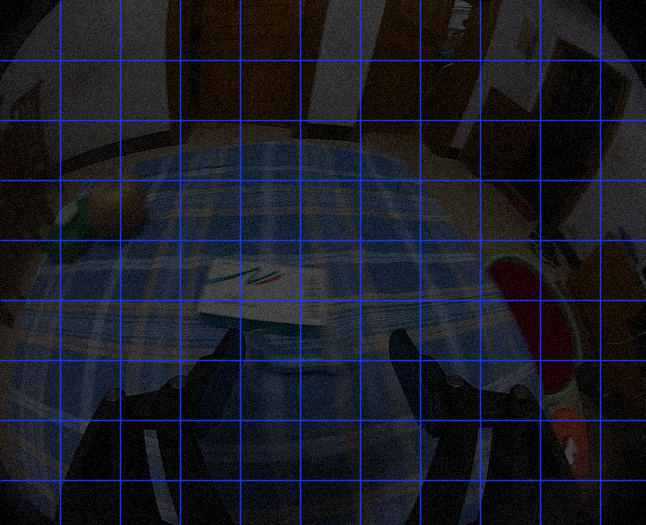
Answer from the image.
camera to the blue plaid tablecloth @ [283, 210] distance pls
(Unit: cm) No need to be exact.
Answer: The blue plaid tablecloth @ [283, 210] sits about 25 cm away.
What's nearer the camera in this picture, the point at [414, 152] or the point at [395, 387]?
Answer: The point at [395, 387], by the look of it.
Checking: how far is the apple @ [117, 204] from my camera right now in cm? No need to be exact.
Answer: That's 17 cm.
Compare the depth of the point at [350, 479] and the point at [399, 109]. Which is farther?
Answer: The point at [399, 109] is farther.
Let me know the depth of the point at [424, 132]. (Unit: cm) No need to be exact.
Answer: I'd say 221 cm.
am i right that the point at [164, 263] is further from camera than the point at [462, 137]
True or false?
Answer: false
